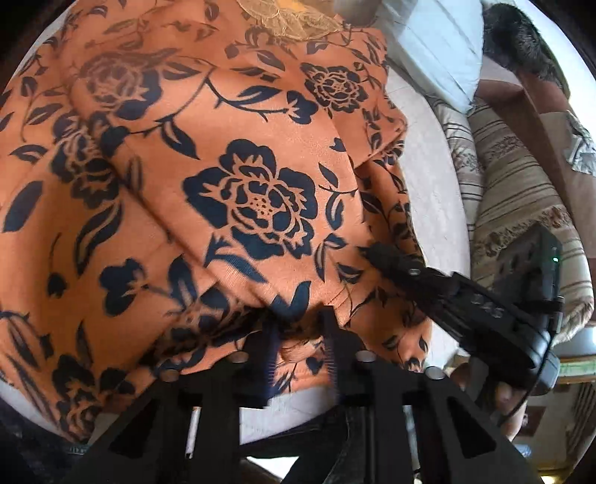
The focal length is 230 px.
### the depth at pixel (312, 419)? (in meters) Just the number.
0.155

### is pixel (461, 207) closer than 0.7 m to the camera
Yes or no?
Yes.

### Is pixel (327, 160) out past 0.2 m from the camera? Yes or no?
No.

### camera to pixel (275, 287) distance pls
(in meters) Just the number.
0.106

### What distance separates pixel (158, 117) from the camera? (in meters) Just the number.
0.076

### Camera distance of pixel (263, 175)? (in meters) Just the number.
0.107

### camera to pixel (415, 386) distance pls
(in meters) Just the number.
0.061

